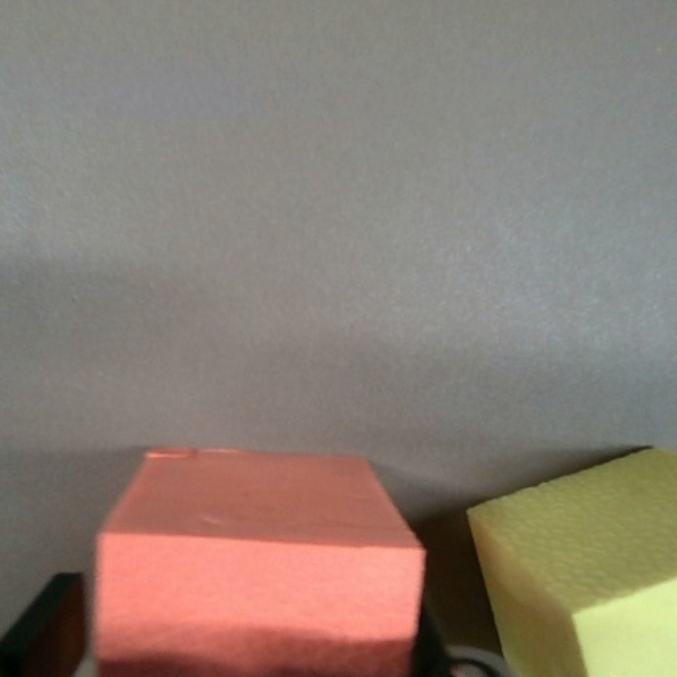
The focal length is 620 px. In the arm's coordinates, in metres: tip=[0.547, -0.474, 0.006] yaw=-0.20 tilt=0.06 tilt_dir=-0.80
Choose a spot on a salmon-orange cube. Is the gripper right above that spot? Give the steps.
Salmon-orange cube: at (257, 609)
Spot straight below the gripper: (233, 618)
Offset right in the picture: about 0.005 m
Offset up in the picture: about 0.029 m
Picture right, in the arm's axes = (cos(yaw), sin(yaw)) = (cos(-0.20), sin(-0.20)) = (0.980, -0.199)
Picture up, in the arm's axes = (-sin(yaw), cos(yaw)) = (0.199, 0.980)
Move = offset right * picture right + offset up * picture up = 0.005 * (0.980, -0.199) + 0.029 * (0.199, 0.980) = (0.011, 0.027) m
Goal = tip + move = (0.547, -0.474) + (0.011, 0.027) = (0.558, -0.447) m
Length of the move = sqrt(0.011^2 + 0.027^2) = 0.029 m
Lined up (within 0.02 m)? 0.029 >= 0.02, so no
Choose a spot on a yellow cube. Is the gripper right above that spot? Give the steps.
Yellow cube: at (647, 592)
Spot straight below the gripper: (233, 618)
Offset right in the picture: about 0.082 m
Offset up in the picture: about 0.026 m
Picture right, in the arm's axes = (cos(yaw), sin(yaw)) = (cos(-0.20), sin(-0.20)) = (0.980, -0.199)
Picture up, in the arm's axes = (-sin(yaw), cos(yaw)) = (0.199, 0.980)
Move = offset right * picture right + offset up * picture up = 0.082 * (0.980, -0.199) + 0.026 * (0.199, 0.980) = (0.086, 0.009) m
Goal = tip + move = (0.547, -0.474) + (0.086, 0.009) = (0.633, -0.465) m
Length of the move = sqrt(0.086^2 + 0.009^2) = 0.086 m
Lined up (within 0.02 m)? 0.086 >= 0.02, so no
